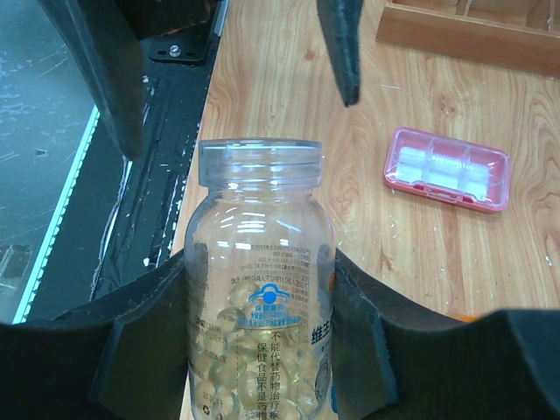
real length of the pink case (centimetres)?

roughly 11.5 centimetres

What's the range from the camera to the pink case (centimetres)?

roughly 33.2 centimetres

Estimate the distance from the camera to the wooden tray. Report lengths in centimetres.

roughly 36.0 centimetres

